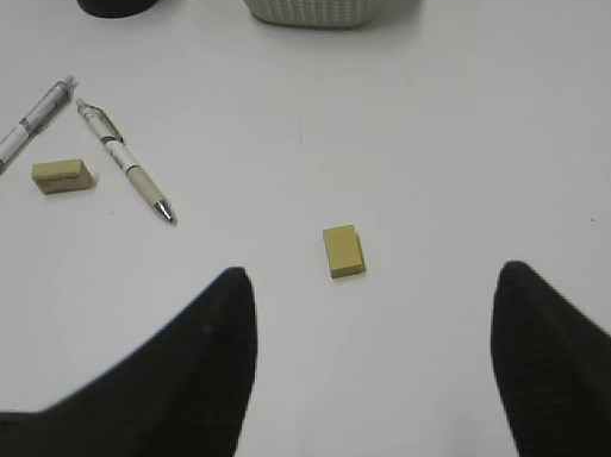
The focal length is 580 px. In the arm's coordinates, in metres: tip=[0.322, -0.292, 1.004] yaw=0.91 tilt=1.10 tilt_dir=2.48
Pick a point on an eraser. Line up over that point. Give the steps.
Eraser: at (343, 251)
Going straight down, the gripper lands: below the picture
Gap right in the picture ≈ -0.020 m
Gap up in the picture ≈ 0.146 m
Picture right, in the arm's axes = (cos(yaw), sin(yaw)) = (cos(0.91), sin(0.91)) = (0.614, 0.790)
Picture up, in the arm's axes = (-sin(yaw), cos(yaw)) = (-0.790, 0.614)
Move = gap right × picture right + gap up × picture up = -0.020 × (0.614, 0.790) + 0.146 × (-0.790, 0.614) = (-0.128, 0.074) m
Target = tip + move = (0.322, -0.292) + (-0.128, 0.074) = (0.194, -0.218) m
Distance to move = √((-0.128)² + 0.074²) = 0.148 m
Lined up before moving (within 0.02 m)? 0.148 ≥ 0.02, so no
